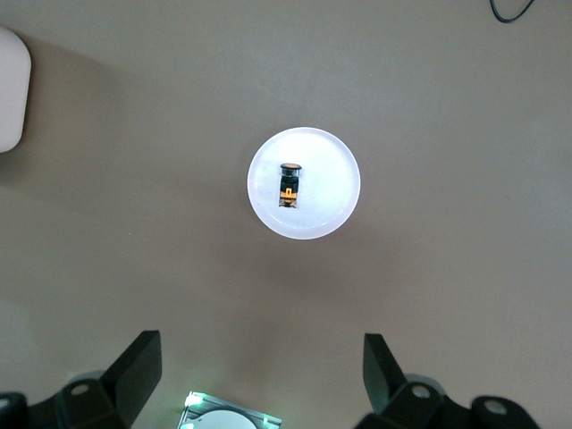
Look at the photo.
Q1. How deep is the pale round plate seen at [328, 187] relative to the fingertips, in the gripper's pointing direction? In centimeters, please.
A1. 42.9 centimeters

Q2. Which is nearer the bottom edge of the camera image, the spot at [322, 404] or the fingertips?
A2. the spot at [322, 404]

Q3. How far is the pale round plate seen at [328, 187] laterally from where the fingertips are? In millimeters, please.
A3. right: 83 millimeters

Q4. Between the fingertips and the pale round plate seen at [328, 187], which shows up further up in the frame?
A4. the pale round plate seen at [328, 187]

